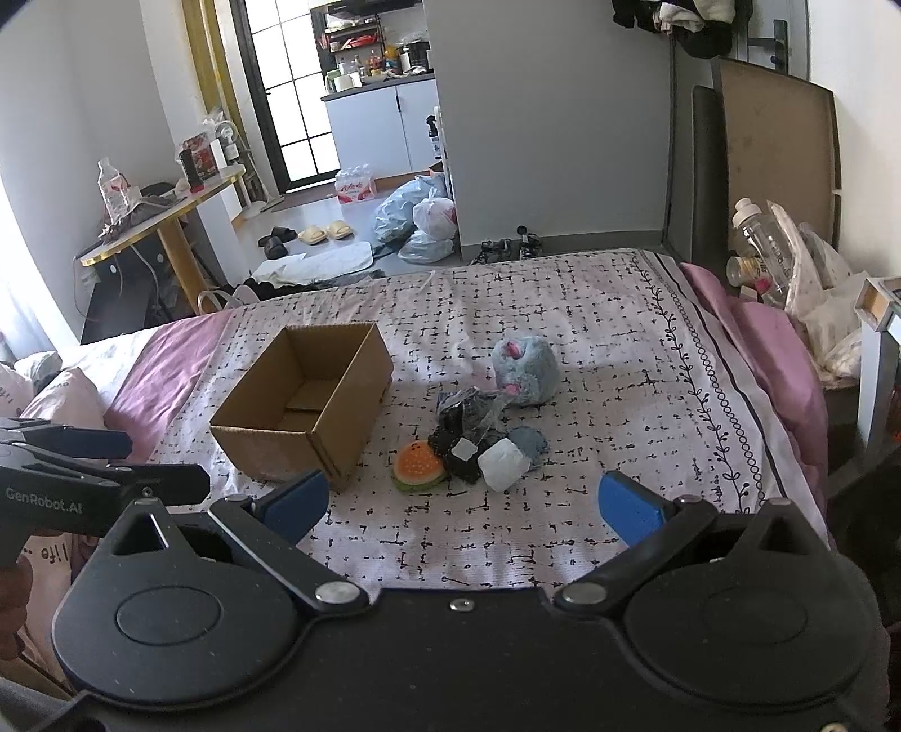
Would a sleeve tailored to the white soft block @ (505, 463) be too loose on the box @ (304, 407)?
no
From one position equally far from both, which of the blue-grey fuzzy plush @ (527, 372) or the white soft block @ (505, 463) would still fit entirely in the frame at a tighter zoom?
the white soft block
